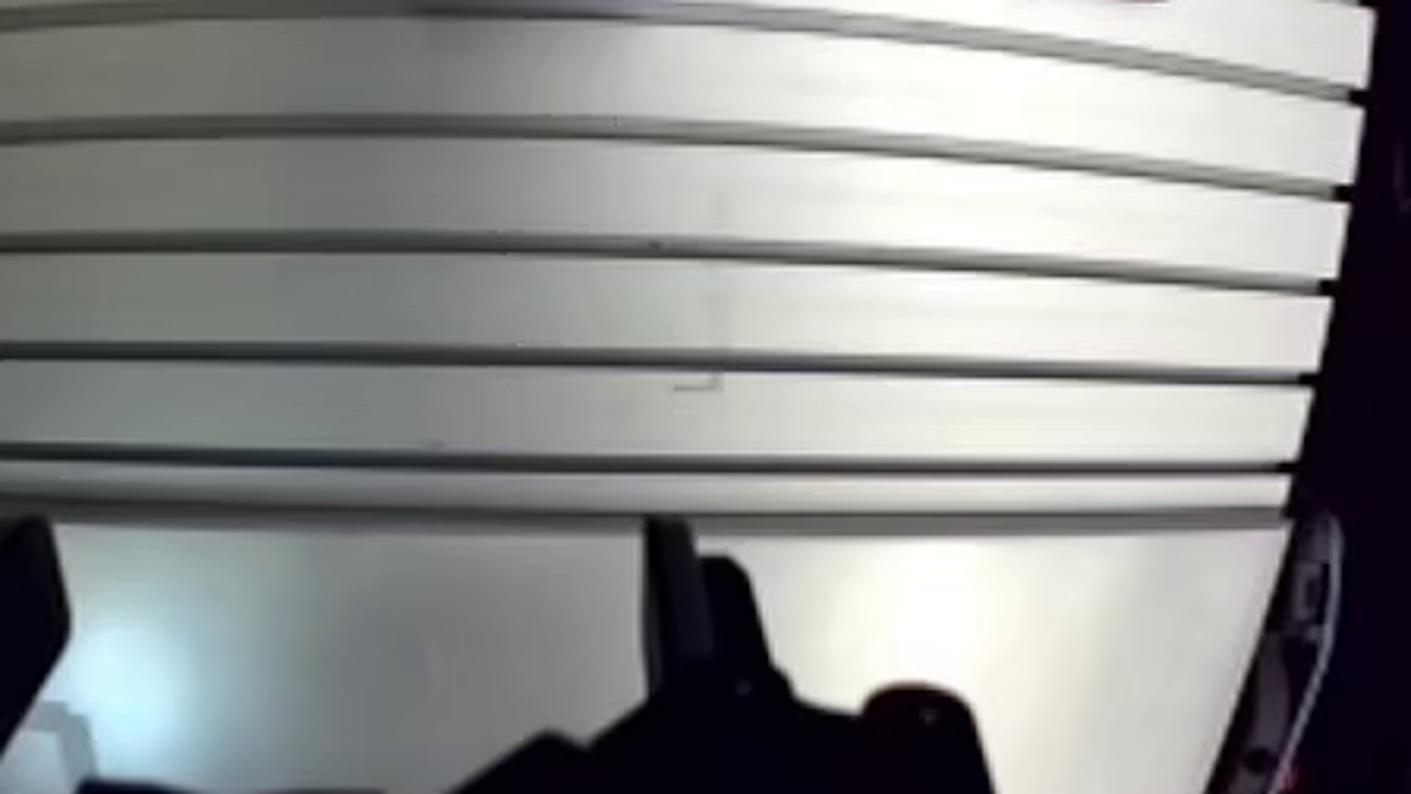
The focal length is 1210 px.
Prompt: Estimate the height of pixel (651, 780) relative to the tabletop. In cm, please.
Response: Relative to the tabletop, the height of pixel (651, 780) is 41.4 centimetres.

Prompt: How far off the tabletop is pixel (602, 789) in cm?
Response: Pixel (602, 789) is 41.6 centimetres above the tabletop.

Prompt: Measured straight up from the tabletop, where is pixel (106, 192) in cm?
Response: Pixel (106, 192) is 0.0 centimetres above the tabletop.

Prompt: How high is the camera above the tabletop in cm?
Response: The lens's height over the tabletop is 50.1 centimetres.

